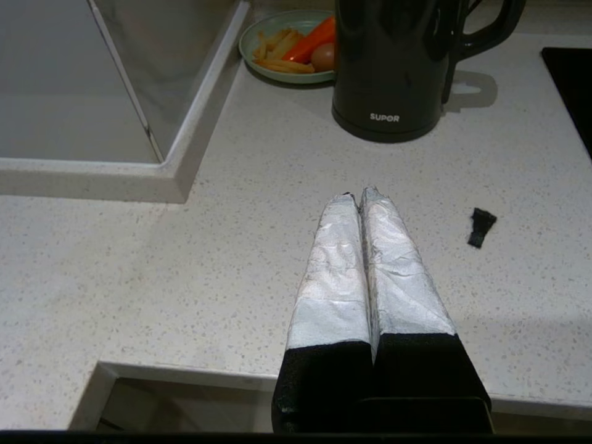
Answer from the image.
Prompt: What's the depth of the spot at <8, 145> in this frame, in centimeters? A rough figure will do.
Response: Around 43 centimeters.

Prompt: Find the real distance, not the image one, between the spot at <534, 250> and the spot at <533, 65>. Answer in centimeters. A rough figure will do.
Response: Around 35 centimeters.

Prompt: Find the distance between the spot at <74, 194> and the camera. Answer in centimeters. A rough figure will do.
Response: Around 46 centimeters.

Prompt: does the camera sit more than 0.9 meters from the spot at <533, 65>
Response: No.

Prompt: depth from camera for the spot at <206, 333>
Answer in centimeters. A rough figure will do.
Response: Around 35 centimeters.

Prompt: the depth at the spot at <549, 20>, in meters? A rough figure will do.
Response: Around 0.61 meters.

